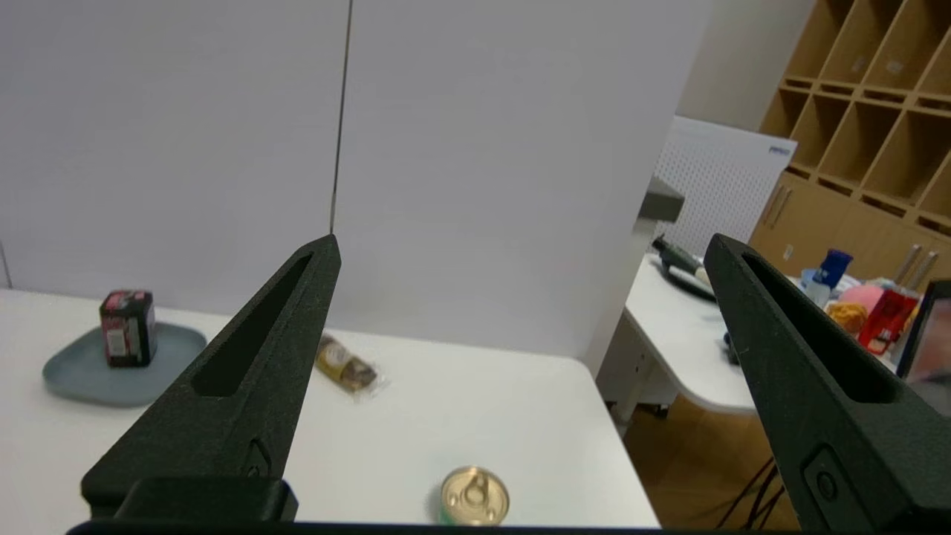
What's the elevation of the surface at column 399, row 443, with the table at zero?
0 millimeters.
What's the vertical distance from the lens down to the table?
421 millimeters.
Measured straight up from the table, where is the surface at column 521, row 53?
410 millimeters.
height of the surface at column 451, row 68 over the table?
378 millimeters.
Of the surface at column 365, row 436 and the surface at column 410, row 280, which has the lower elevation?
The surface at column 365, row 436.
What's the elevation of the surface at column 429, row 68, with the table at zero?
373 millimeters.
